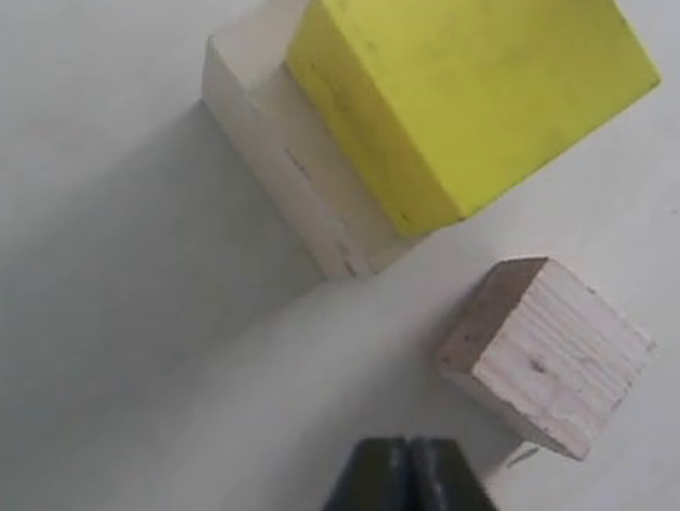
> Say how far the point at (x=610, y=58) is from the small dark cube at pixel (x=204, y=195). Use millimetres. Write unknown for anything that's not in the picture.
unknown
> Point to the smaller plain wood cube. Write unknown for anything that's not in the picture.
(x=549, y=359)
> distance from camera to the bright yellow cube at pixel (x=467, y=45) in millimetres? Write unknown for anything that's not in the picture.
The camera is 201 millimetres from the bright yellow cube at pixel (x=467, y=45).
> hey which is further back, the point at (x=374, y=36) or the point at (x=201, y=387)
The point at (x=201, y=387) is further away.
